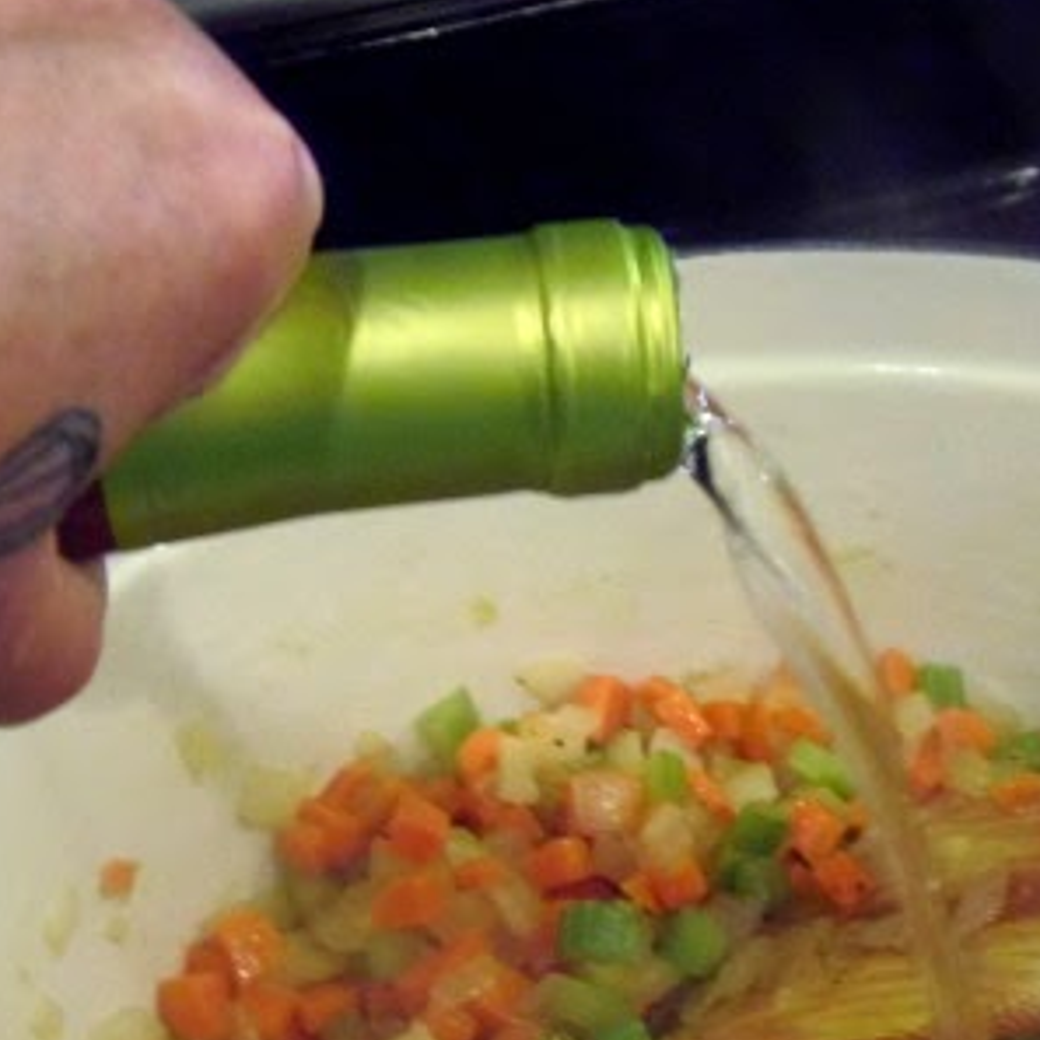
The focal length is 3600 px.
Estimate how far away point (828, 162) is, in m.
0.579
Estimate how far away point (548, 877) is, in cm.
58.0
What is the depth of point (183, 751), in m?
0.559
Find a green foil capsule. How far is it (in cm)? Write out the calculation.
Pixel: (425, 390)
Opposite edges: (61, 530), (677, 313)
Size in pixels = √((677 - 61)² + (530 - 313)²) = 653 px
Real size ≈ 6.5 cm
Depth = focal length × real size / size in pixels = 3600 × 6.5 / 653 = 35.8 cm
